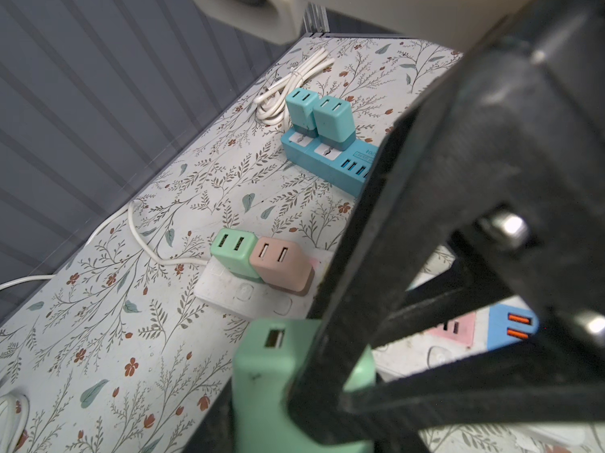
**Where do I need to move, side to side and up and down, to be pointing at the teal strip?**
Right by 3.1cm; up by 1.7cm

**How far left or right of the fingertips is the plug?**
Left by 0.7cm

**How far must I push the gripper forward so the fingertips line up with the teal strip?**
~25.9cm

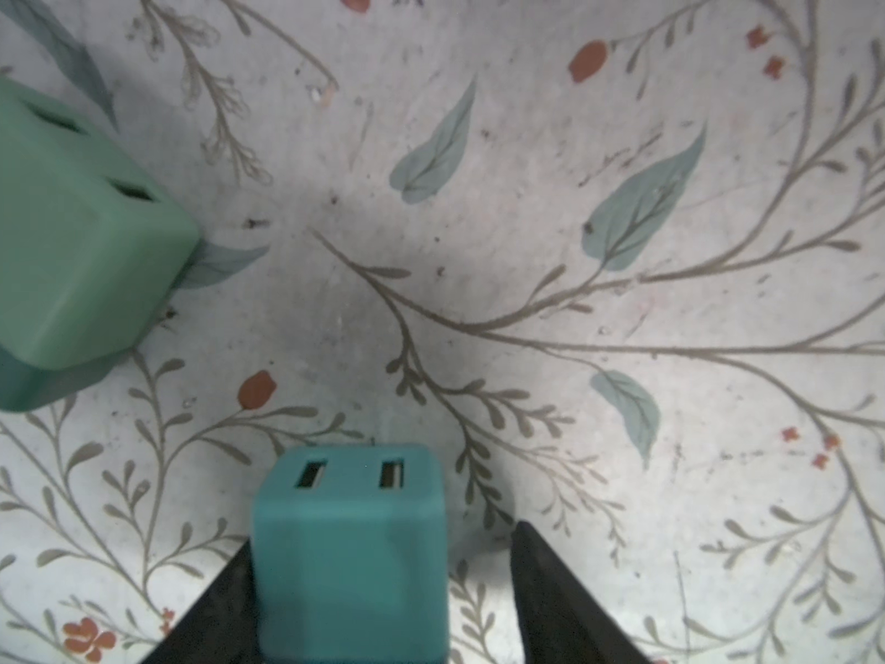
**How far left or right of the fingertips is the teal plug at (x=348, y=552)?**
Left by 0.8cm

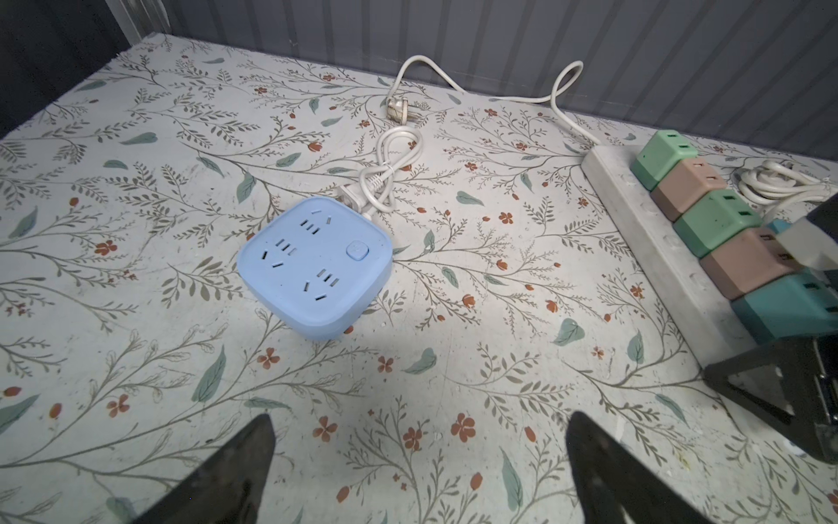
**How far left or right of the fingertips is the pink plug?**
Right by 27.5cm

